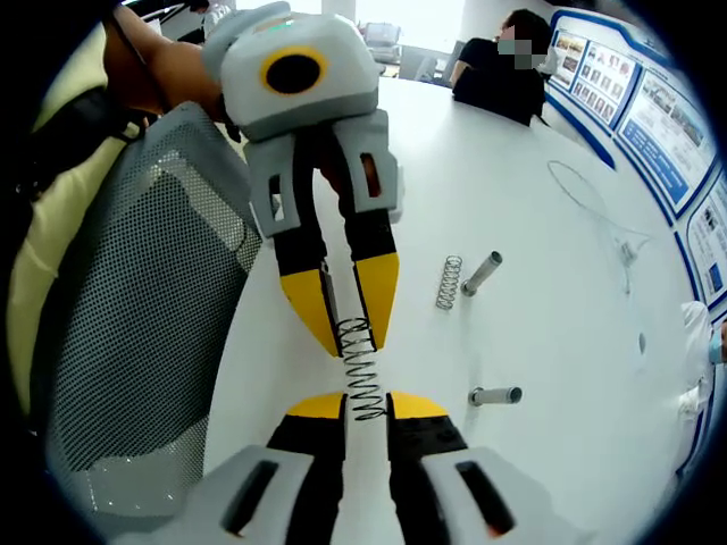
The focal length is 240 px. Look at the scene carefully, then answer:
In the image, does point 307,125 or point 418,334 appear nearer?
point 307,125

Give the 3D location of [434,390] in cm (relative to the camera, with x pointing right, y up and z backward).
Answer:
(5.4, -8.8, -17.3)

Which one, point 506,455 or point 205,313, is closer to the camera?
point 506,455

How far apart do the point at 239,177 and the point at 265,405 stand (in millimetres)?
215

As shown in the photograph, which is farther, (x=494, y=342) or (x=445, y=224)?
(x=445, y=224)

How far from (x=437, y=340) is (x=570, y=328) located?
0.174m

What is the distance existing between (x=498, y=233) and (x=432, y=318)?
0.141 metres

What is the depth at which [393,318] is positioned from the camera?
0.656 feet

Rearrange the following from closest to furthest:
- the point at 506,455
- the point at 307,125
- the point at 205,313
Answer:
the point at 307,125
the point at 506,455
the point at 205,313

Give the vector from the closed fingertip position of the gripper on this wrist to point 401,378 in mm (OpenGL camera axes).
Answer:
(23, -16, -51)

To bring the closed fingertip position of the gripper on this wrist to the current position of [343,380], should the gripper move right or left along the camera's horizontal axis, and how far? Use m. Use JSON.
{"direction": "left", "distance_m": 0.023}

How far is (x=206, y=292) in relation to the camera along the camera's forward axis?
19.8 centimetres

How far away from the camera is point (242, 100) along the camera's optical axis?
0.074 m

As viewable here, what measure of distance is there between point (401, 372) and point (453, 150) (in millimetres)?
335

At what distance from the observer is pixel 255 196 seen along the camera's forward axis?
11.2cm

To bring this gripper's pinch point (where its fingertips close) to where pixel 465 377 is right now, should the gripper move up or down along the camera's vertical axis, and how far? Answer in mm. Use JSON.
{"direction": "down", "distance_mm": 20}

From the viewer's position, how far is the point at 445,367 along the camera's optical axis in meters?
0.182

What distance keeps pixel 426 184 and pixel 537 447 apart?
1.066 feet

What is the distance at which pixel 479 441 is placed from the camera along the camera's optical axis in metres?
0.152

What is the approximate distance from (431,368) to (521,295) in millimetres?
128

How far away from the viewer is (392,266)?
0.111 m

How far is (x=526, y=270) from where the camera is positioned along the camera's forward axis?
0.748 feet

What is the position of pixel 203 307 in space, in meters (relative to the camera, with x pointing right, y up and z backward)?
(-0.162, -0.027, -0.197)

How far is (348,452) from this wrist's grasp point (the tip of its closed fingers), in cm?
7.6

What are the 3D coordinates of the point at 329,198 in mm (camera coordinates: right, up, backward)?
(-43, 94, -259)

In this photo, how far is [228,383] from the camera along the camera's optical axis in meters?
0.166

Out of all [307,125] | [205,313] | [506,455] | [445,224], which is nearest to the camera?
[307,125]
